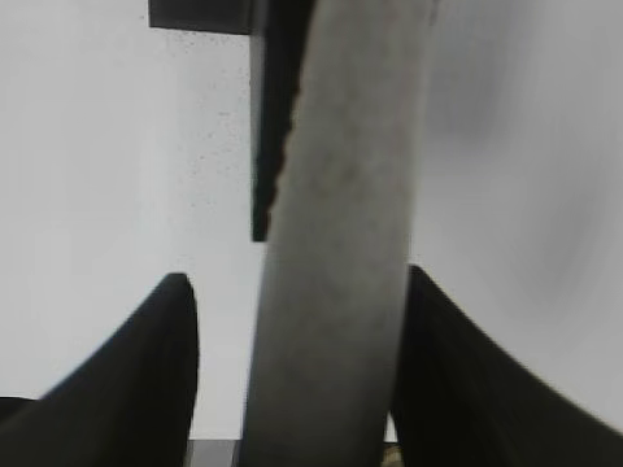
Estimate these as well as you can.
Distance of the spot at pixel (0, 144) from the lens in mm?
209 millimeters
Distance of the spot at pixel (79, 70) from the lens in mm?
197 millimeters
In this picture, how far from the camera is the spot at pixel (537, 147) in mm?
230 millimeters
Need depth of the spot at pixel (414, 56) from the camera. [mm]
63 millimeters
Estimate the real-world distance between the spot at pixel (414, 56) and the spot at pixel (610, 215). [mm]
215 millimeters
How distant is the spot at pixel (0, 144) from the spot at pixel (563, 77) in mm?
190 millimeters
